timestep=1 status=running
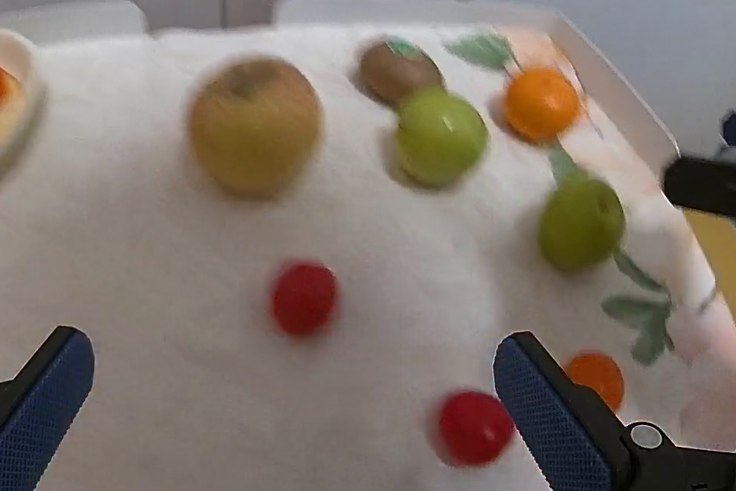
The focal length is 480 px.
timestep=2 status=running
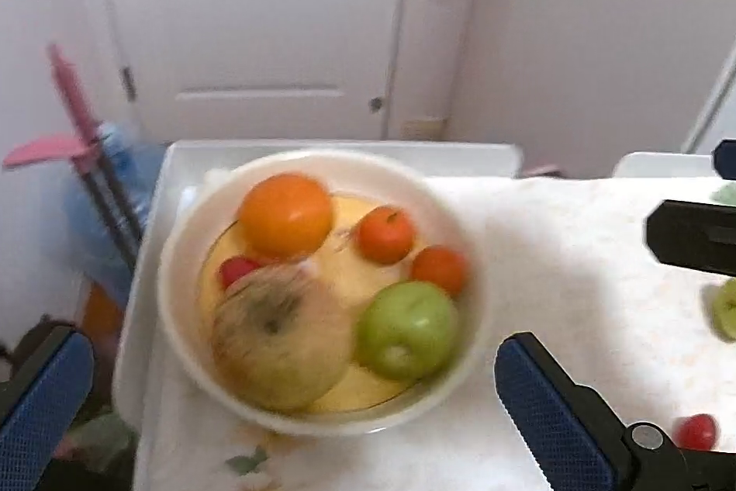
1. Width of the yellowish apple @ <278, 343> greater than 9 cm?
no
